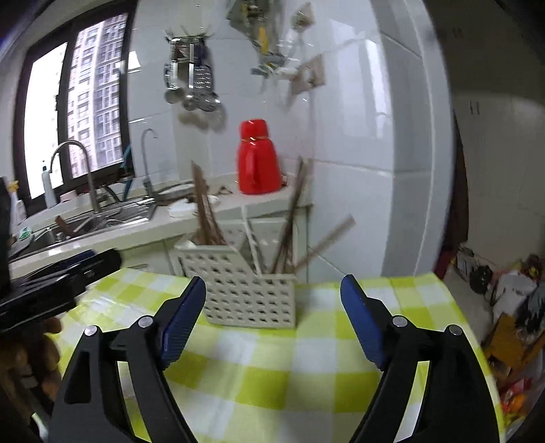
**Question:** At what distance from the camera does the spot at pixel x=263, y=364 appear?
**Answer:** 23.2 cm

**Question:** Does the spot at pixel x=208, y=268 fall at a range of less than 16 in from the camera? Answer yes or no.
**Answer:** yes

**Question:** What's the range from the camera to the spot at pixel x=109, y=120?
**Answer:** 79.9 cm

